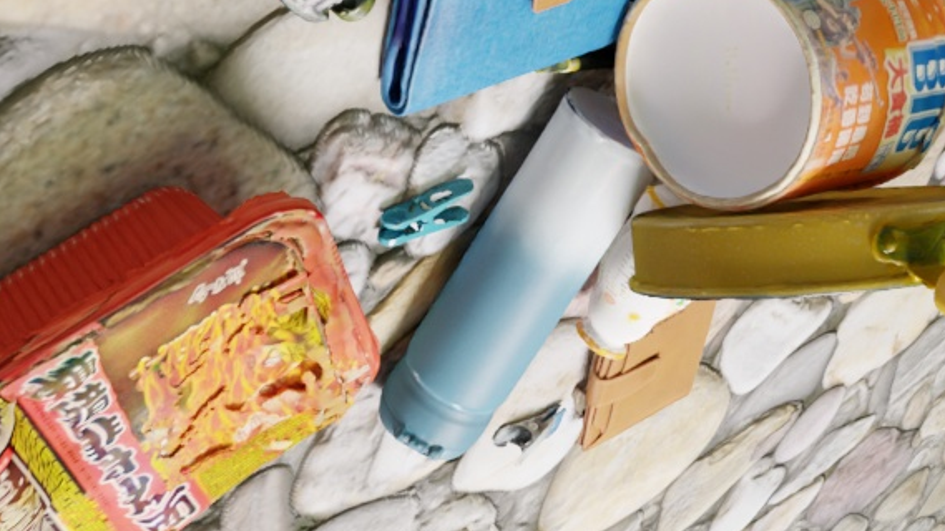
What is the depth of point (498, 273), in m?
0.782
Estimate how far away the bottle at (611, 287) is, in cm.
91.2
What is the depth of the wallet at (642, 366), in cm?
102.2
